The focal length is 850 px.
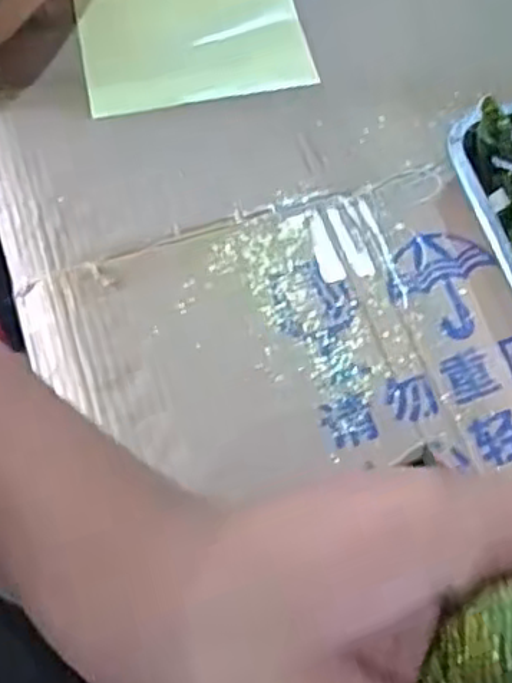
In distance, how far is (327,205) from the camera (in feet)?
2.130

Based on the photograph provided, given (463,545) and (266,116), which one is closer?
(463,545)

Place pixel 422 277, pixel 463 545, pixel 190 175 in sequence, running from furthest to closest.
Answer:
1. pixel 190 175
2. pixel 422 277
3. pixel 463 545

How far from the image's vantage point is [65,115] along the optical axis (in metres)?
0.698

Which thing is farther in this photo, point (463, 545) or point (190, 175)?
point (190, 175)

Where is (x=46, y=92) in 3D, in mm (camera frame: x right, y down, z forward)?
(-167, -202, 700)

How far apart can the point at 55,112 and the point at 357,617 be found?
60.2 cm

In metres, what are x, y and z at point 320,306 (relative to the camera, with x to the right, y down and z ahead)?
(0.047, -0.026, 0.608)

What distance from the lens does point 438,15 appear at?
2.418ft

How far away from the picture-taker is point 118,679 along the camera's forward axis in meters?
0.198

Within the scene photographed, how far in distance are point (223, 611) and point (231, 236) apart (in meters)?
0.473

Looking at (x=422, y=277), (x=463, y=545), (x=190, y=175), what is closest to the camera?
(x=463, y=545)

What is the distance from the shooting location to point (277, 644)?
0.177m

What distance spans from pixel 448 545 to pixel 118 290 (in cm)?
48.1

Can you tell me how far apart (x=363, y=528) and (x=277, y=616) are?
0.024 m

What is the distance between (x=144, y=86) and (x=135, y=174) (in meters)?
0.079

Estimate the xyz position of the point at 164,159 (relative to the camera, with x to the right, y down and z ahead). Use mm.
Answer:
(-73, -147, 691)

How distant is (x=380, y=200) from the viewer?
0.651m

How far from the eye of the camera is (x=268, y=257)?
2.059ft

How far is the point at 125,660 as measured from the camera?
198mm

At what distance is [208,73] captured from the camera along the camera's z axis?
71.1cm

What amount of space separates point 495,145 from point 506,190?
0.117 ft
